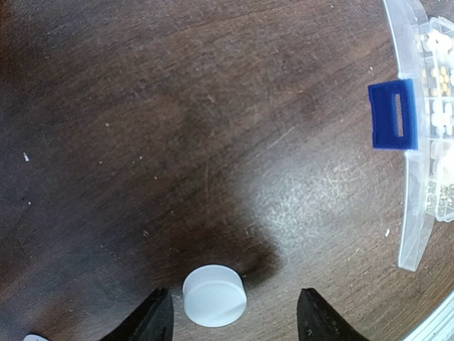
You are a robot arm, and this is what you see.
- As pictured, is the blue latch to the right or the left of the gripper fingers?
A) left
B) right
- B
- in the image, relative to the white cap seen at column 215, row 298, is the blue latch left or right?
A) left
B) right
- B
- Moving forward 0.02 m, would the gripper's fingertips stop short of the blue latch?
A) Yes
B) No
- B
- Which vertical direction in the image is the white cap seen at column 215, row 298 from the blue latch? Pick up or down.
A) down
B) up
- A
